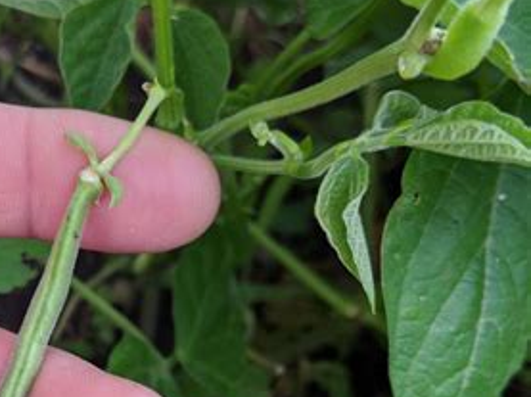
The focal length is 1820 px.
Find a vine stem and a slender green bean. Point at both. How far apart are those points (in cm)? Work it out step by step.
Vine stem: pixel (307, 94), depth ≈ 28.1 cm
Slender green bean: pixel (20, 396), depth ≈ 30.8 cm
Gap across the image ≈ 6.6 cm
Depth gap = 30.8 - 28.1 = 2.7 cm
Total distance = √(gap across the image² + depth gap²) = √(6.6² + 2.7²) = 7.1 cm
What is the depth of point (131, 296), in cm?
41.5
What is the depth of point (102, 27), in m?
0.312
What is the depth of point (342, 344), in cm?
39.9
